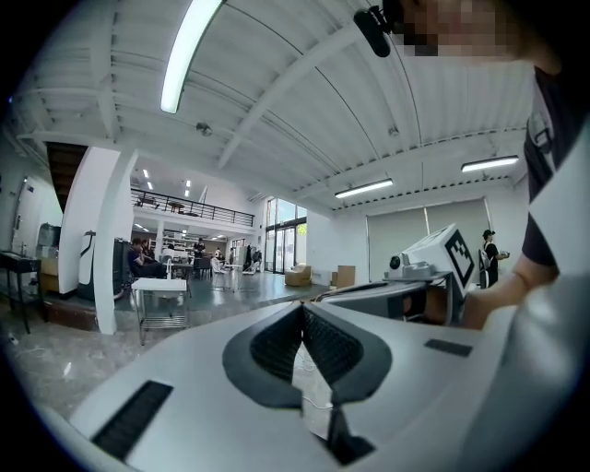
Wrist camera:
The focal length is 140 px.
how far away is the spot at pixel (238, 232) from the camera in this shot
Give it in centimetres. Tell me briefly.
Relative to the camera, the spot at pixel (238, 232) sits at a depth of 701 cm.

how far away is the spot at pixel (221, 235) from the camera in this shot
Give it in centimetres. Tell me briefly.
Relative to the camera, the spot at pixel (221, 235) sits at a depth of 711 cm.

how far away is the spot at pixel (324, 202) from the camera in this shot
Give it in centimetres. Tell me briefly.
Relative to the camera, the spot at pixel (324, 202) sits at a depth of 410 cm.

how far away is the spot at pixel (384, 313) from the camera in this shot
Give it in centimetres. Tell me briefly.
Relative to the camera, the spot at pixel (384, 313) sits at a depth of 10 cm.

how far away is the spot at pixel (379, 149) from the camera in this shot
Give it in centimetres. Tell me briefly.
Relative to the camera, the spot at pixel (379, 149) sits at a depth of 178 cm.

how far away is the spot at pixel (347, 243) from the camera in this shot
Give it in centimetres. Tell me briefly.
Relative to the camera, the spot at pixel (347, 243) sits at a depth of 433 cm.

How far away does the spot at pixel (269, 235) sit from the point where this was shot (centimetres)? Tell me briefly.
From where the picture was taken, the spot at pixel (269, 235) is about 691 cm away.

